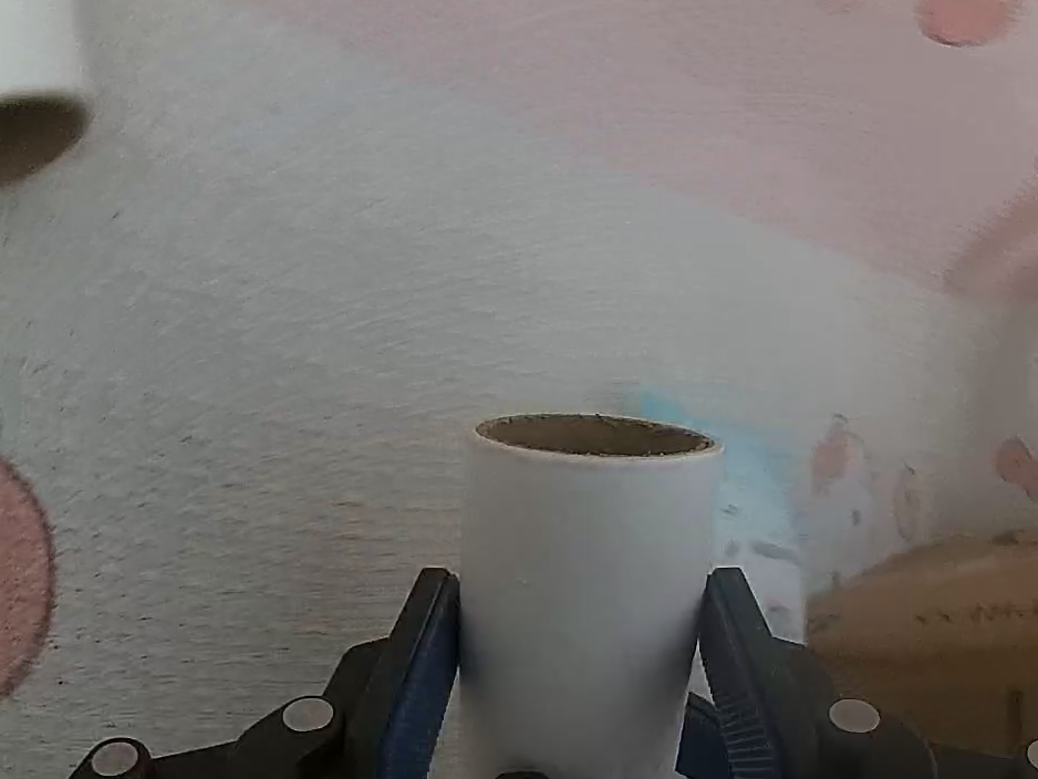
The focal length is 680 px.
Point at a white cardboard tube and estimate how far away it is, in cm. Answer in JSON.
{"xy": [589, 517], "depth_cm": 9.5}
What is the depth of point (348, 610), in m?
0.156
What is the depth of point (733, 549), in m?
0.212
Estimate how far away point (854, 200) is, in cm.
39.4
